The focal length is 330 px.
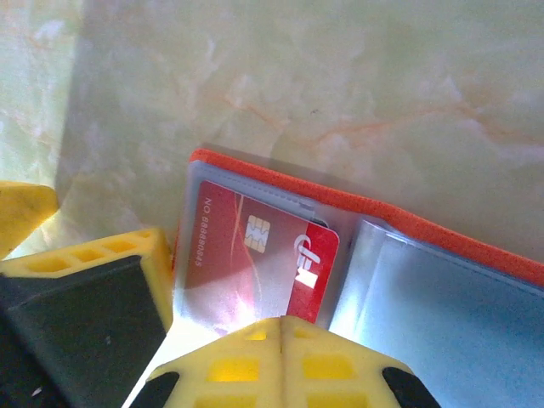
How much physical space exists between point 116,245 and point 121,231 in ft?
0.168

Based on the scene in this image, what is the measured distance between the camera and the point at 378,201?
0.097 m

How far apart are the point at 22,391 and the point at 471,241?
124 mm

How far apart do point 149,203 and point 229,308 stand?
0.199 feet

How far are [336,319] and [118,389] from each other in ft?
0.246

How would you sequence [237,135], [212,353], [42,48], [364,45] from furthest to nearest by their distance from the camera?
1. [42,48]
2. [237,135]
3. [364,45]
4. [212,353]

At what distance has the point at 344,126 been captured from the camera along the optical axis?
0.324 ft

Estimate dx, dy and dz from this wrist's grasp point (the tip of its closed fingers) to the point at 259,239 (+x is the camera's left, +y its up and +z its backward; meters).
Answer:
(0.007, 0.025, -0.021)

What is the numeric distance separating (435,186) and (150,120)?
114 millimetres

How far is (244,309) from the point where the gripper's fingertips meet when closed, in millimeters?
34

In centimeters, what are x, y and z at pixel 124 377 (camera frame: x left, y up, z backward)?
(5.0, -5.8, -10.9)

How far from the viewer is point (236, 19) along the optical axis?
0.368 feet

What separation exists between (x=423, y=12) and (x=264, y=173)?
0.064 m

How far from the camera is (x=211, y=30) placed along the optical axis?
4.65 inches

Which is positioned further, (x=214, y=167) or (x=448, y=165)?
(x=214, y=167)

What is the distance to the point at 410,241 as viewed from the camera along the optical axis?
3.55 inches

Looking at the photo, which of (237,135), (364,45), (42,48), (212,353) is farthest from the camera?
(42,48)

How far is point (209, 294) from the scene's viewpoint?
5.22 inches

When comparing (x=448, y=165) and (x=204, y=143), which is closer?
(x=448, y=165)

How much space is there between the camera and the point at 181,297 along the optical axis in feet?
0.469

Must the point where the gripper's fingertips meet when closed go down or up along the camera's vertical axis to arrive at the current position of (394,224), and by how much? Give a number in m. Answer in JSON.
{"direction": "up", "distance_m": 0.031}

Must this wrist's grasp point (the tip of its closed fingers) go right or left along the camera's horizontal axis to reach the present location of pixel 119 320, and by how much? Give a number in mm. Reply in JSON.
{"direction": "left", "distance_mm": 50}

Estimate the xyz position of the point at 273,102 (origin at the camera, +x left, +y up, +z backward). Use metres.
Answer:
(0.000, 0.034, -0.110)

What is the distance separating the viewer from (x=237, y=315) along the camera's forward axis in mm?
127

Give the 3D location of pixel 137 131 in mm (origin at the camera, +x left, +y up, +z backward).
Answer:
(61, 33, -147)

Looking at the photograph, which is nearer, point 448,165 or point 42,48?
point 448,165

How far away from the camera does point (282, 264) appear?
111 millimetres
